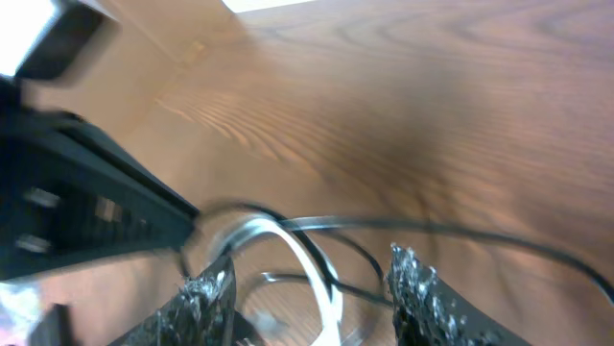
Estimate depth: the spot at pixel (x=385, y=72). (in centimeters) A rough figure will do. 40
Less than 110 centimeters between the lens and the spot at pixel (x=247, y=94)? yes
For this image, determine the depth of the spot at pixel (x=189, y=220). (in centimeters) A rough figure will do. 15
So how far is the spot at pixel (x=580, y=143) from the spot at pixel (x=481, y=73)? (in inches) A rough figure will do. 5
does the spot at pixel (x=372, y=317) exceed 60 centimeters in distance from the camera no
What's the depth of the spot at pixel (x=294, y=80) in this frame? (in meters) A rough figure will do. 0.51
